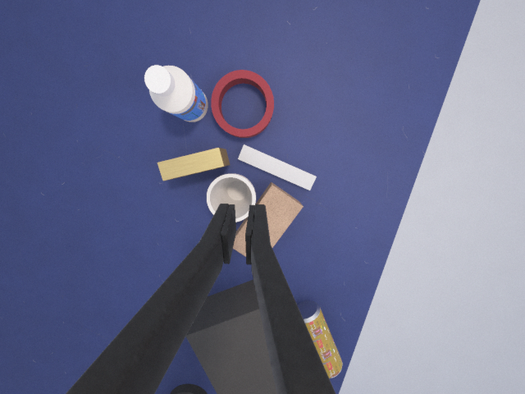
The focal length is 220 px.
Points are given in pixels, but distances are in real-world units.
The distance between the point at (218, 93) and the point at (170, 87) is 3.9 inches.
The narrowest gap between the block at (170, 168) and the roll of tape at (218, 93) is 1.0 inches.
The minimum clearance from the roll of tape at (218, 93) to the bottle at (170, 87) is 0.4 inches.
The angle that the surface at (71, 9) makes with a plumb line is 90 degrees.
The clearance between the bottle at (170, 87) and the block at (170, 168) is 2.2 inches.
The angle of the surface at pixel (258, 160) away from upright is 90 degrees.
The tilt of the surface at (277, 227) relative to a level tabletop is 0 degrees.
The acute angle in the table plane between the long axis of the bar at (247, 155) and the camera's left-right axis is 23 degrees.
